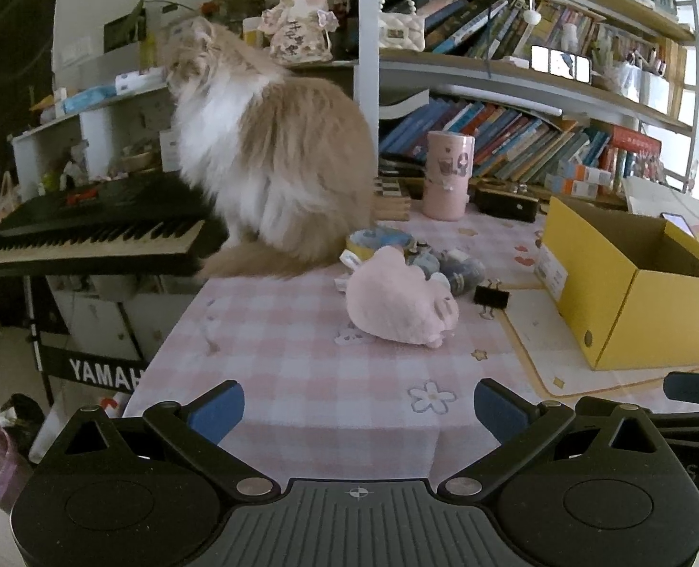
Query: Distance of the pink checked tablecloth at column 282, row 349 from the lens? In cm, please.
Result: 33.3
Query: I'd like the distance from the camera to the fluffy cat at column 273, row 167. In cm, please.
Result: 41.4
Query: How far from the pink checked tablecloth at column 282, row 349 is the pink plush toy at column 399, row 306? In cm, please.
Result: 11.8
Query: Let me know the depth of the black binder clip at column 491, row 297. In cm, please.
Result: 39.1
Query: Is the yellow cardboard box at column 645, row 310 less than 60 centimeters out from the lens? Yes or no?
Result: Yes
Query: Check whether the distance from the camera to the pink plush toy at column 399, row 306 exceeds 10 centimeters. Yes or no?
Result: Yes
